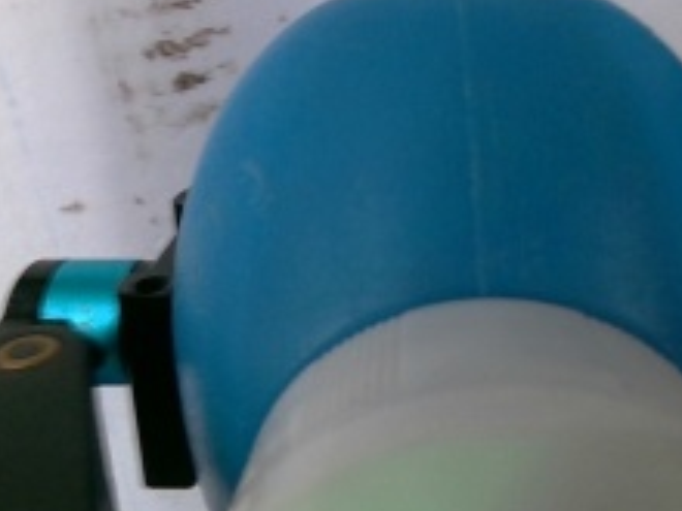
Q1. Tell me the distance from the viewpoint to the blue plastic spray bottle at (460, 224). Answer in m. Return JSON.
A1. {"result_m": 0.079}

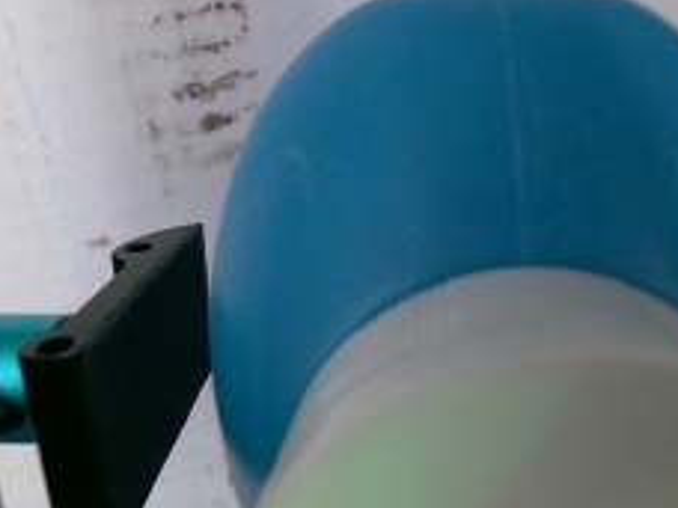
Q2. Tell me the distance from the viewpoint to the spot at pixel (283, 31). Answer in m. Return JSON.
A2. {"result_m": 0.203}

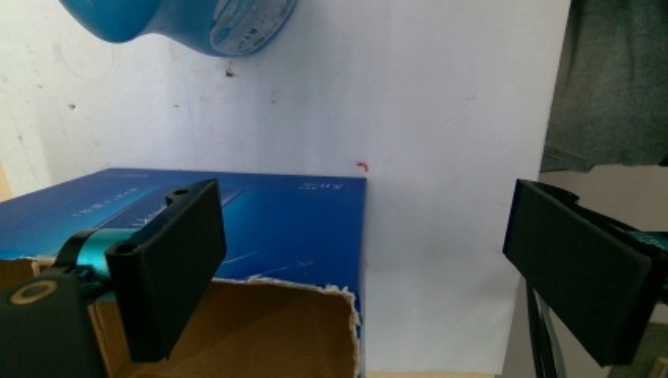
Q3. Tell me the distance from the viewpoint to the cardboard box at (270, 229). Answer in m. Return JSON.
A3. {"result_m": 0.197}

